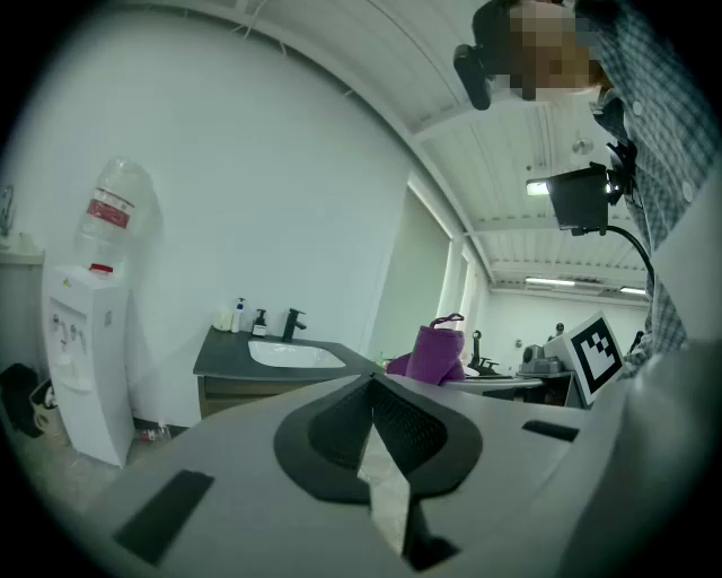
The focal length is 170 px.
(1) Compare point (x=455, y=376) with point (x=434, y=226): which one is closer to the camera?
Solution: point (x=455, y=376)
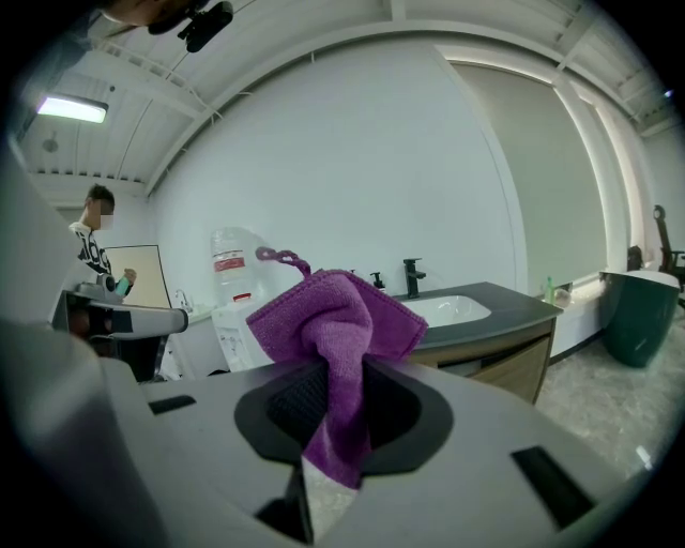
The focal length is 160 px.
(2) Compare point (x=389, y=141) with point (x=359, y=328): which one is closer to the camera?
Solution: point (x=359, y=328)
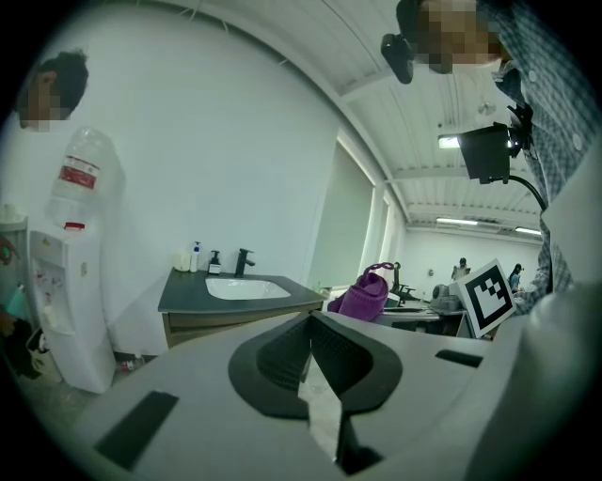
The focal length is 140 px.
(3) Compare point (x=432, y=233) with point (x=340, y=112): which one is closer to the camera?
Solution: point (x=340, y=112)
